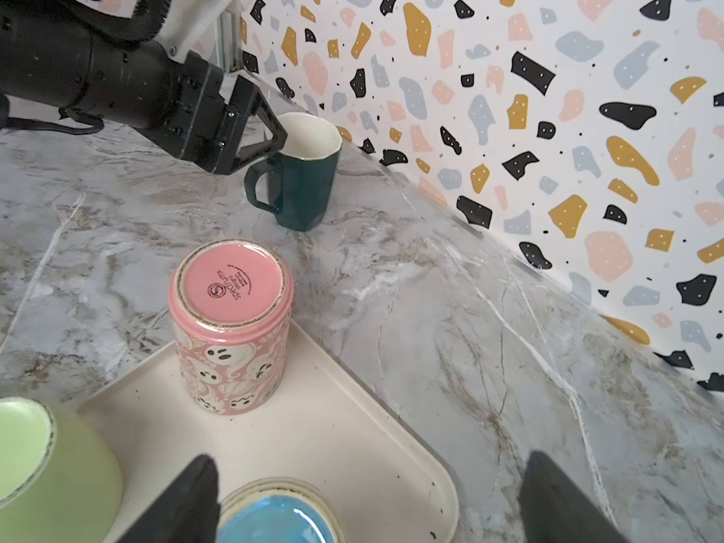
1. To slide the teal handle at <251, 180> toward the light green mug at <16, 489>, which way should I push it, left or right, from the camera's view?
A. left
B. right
A
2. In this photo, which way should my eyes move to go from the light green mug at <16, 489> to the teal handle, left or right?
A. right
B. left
A
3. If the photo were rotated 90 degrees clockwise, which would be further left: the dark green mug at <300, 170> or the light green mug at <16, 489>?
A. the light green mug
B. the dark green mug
A
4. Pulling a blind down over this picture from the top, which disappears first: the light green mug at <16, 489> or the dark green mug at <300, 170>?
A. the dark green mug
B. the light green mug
A
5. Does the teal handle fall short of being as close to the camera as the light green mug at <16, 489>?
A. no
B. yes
B
